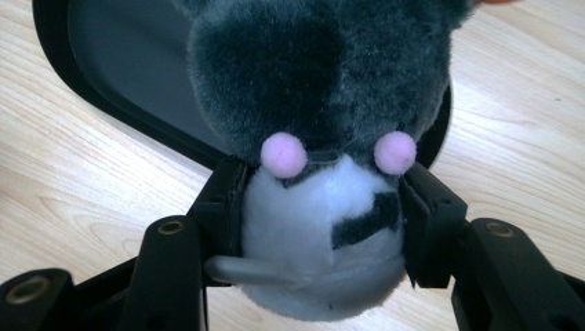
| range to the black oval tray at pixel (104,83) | 231 mm |
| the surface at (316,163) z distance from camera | 78 mm |
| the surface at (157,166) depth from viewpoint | 234 mm |
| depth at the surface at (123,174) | 236 mm |
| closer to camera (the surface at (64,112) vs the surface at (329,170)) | the surface at (329,170) |
